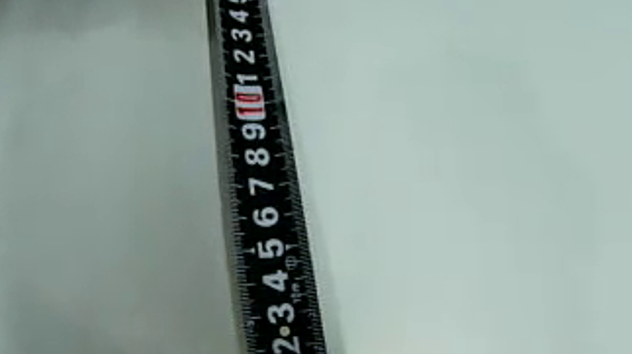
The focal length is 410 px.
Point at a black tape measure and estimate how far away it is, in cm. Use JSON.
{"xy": [274, 276], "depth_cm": 11.2}
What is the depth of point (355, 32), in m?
0.157
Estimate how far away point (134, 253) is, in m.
0.135
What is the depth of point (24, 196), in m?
0.141
